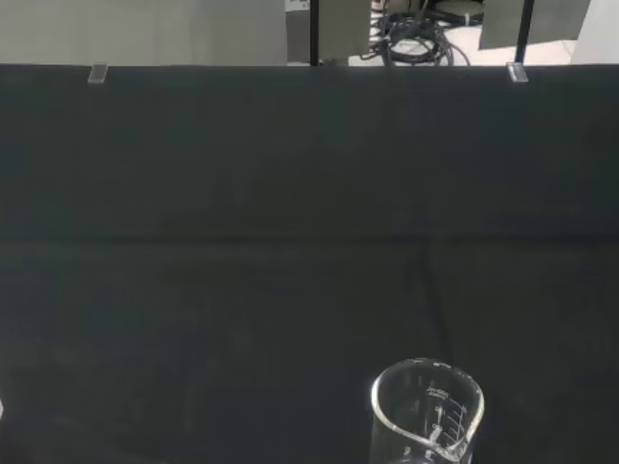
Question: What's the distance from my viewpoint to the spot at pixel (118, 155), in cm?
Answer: That's 91.4 cm.

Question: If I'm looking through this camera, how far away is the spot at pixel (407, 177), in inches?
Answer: Close to 35.0 in.

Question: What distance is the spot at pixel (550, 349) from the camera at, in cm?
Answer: That's 70.0 cm.

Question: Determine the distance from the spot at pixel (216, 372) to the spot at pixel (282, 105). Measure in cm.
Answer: Around 41.1 cm.

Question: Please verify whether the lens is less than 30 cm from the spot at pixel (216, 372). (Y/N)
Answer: N

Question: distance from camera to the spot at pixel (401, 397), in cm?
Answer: It's roughly 57.8 cm from the lens.

